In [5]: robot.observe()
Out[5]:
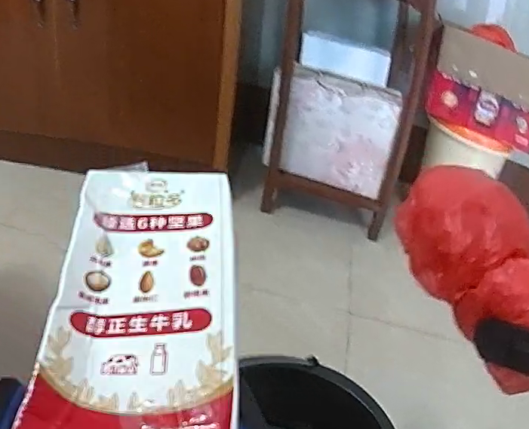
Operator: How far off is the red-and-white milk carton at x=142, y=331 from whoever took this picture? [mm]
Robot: 109 millimeters
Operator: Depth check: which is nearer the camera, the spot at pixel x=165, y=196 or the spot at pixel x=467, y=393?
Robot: The spot at pixel x=165, y=196
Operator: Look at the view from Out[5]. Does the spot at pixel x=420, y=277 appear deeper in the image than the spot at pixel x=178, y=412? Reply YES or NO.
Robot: YES
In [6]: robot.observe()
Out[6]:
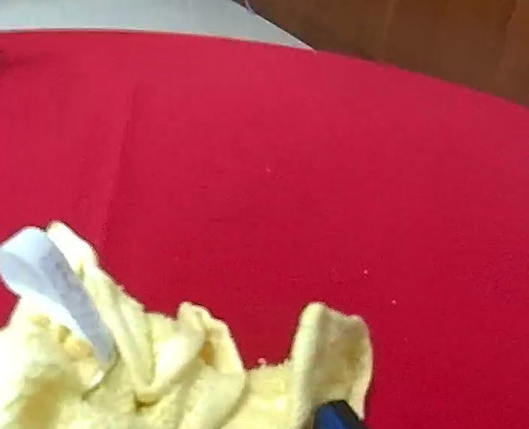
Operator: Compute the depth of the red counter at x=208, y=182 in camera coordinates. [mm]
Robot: 203 millimeters
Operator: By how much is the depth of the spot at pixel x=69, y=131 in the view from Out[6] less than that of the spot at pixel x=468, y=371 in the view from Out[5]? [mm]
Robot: 620 millimeters
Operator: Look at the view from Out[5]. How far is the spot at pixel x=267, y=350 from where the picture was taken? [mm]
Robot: 775 millimeters
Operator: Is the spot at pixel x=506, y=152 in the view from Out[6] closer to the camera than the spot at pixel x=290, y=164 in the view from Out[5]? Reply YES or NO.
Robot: YES
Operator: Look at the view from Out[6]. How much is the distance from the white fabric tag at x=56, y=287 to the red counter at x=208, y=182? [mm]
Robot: 133 millimeters
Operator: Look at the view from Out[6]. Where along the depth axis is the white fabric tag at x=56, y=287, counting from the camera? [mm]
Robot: 74 millimeters
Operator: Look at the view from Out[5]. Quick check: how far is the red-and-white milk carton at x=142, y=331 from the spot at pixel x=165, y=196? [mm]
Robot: 52 millimeters
